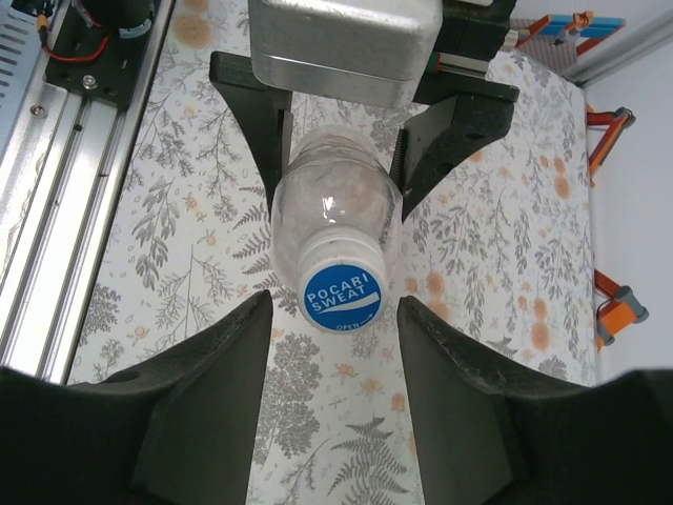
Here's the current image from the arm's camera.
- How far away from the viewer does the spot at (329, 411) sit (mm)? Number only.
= 436
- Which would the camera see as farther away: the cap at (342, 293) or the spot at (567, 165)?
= spot at (567, 165)
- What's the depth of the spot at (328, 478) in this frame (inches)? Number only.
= 16.6
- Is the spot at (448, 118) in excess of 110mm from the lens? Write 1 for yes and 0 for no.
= 1
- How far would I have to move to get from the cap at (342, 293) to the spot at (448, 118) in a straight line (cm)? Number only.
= 7.7
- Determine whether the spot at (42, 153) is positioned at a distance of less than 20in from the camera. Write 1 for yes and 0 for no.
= 1
